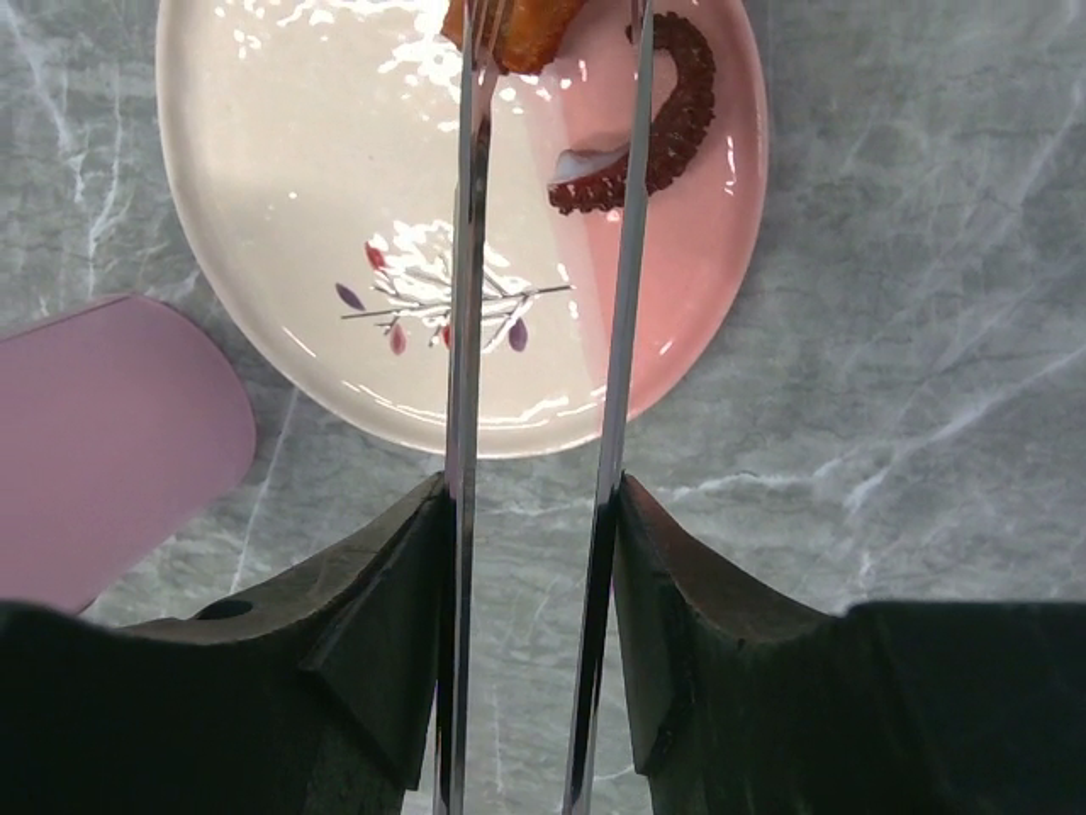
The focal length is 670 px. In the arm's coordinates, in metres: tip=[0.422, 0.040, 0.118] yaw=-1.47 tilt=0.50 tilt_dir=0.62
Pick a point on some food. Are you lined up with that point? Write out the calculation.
Food: at (589, 179)
Going straight down, the gripper lands at: (616, 343)
Offset right in the image ≈ -0.006 m
Offset up in the image ≈ 0.056 m
Image right, in the arm's axes = (cos(yaw), sin(yaw)) = (cos(-1.47), sin(-1.47)) = (0.101, -0.995)
Image up, in the arm's axes = (-sin(yaw), cos(yaw)) = (0.995, 0.101)
Move = offset right * image right + offset up * image up = -0.006 * (0.101, -0.995) + 0.056 * (0.995, 0.101) = (0.055, 0.012) m
New position = tip + move = (0.422, 0.040) + (0.055, 0.012) = (0.477, 0.052) m
Length of the move = sqrt(0.055^2 + 0.012^2) = 0.056 m
Lined up (within 0.02 m)? 0.056 >= 0.02, so no
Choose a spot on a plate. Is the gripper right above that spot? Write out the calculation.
Plate: at (307, 111)
Going straight down, the gripper lands at: (616, 343)
Offset right in the image ≈ -0.109 m
Offset up in the image ≈ 0.074 m
Image right, in the arm's axes = (cos(yaw), sin(yaw)) = (cos(-1.47), sin(-1.47)) = (0.101, -0.995)
Image up, in the arm's axes = (-sin(yaw), cos(yaw)) = (0.995, 0.101)
Move = offset right * image right + offset up * image up = -0.109 * (0.101, -0.995) + 0.074 * (0.995, 0.101) = (0.063, 0.116) m
New position = tip + move = (0.422, 0.040) + (0.063, 0.116) = (0.485, 0.156) m
Length of the move = sqrt(0.063^2 + 0.116^2) = 0.132 m
Lined up (within 0.02 m)? 0.132 >= 0.02, so no
